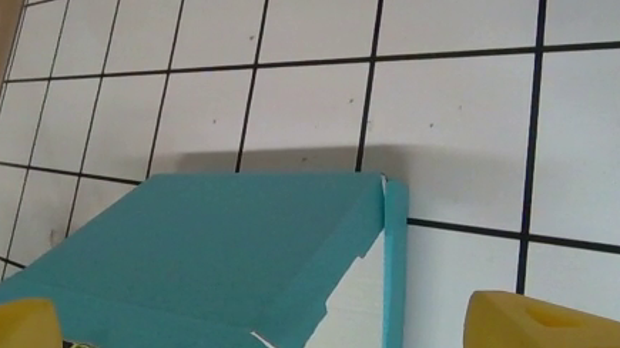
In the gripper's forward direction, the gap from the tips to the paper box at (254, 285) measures 5 in.
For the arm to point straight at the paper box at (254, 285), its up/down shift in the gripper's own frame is 4 in down.
